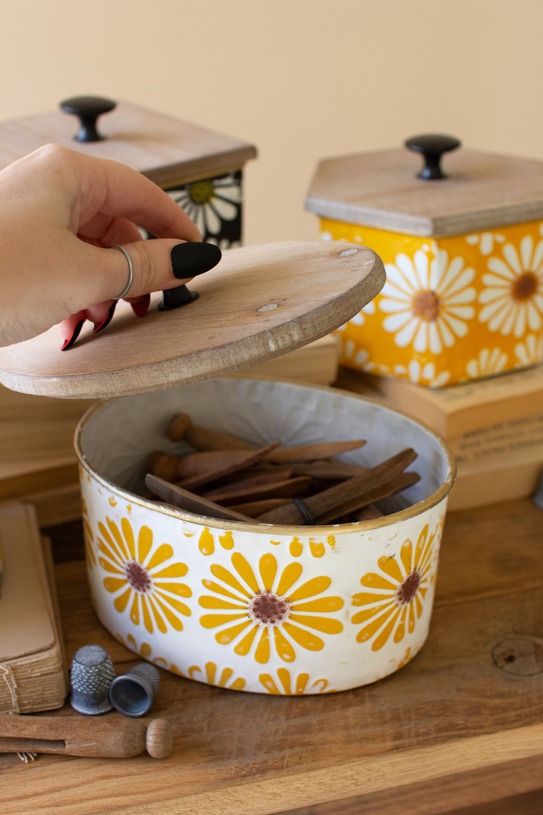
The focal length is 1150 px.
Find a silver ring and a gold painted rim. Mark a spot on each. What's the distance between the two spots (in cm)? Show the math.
Silver ring: at (129, 270), depth: about 47.0 cm
Gold painted rim: at (275, 526), depth: about 49.6 cm
Gap in the image plane: about 12.3 cm
Depth gap = 49.6 - 47.0 = 2.6 cm
Distance = sqrt(gap in the image plane^2 + depth gap^2) = sqrt(12.3^2 + 2.6^2) = 12.6 cm
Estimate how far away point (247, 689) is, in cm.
54.0
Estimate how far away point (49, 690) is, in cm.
52.4
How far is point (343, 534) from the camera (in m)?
0.498
